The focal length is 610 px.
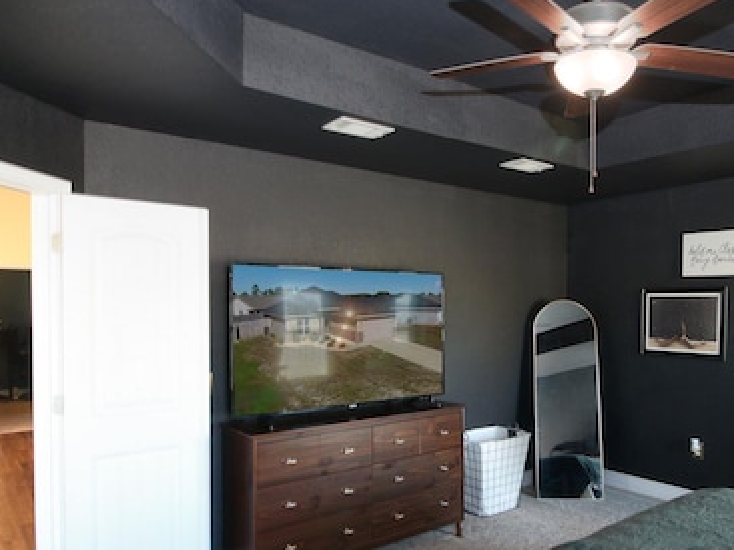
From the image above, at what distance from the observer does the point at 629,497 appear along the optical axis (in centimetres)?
433

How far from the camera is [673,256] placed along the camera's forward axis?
14.2ft

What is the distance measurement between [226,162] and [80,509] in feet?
6.27

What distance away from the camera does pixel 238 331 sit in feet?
11.2

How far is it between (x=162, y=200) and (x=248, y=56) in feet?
3.54

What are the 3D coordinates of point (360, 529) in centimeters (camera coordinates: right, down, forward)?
(-3, 142, 334)

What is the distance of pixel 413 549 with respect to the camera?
3.56 m

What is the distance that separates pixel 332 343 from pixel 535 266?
2.15 m

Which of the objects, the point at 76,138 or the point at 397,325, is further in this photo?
the point at 397,325

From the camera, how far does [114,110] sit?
314 centimetres

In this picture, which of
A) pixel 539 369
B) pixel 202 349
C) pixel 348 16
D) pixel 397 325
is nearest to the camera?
pixel 348 16

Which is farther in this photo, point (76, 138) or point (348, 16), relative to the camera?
point (76, 138)

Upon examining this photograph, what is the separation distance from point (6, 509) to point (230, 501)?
231cm

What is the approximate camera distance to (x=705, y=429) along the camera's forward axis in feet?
13.2

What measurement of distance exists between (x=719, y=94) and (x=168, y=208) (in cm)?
294

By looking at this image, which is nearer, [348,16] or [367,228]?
[348,16]

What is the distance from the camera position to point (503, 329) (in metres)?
4.77

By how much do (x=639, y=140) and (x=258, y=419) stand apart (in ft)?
9.31

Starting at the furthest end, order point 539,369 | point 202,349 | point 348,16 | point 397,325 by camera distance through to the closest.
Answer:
point 539,369 > point 397,325 > point 202,349 > point 348,16

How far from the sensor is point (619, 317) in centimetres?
468

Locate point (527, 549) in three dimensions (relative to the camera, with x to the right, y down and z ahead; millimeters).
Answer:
(970, 1659, 3459)

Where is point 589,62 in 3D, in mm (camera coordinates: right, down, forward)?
(698, -659, 1864)

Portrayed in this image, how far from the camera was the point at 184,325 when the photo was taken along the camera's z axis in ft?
10.5
